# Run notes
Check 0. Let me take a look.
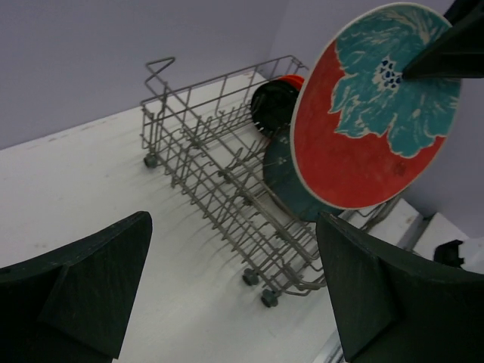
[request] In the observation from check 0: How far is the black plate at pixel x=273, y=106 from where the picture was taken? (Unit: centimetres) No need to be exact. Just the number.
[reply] 74
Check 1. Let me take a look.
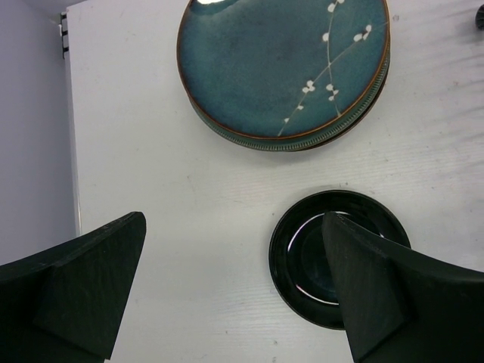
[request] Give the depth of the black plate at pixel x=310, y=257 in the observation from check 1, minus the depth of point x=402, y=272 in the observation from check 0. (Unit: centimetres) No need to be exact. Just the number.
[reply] 27
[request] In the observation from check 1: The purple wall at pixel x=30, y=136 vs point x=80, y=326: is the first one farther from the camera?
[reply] Yes.
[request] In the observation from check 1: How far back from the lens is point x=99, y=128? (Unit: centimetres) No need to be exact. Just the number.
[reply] 44
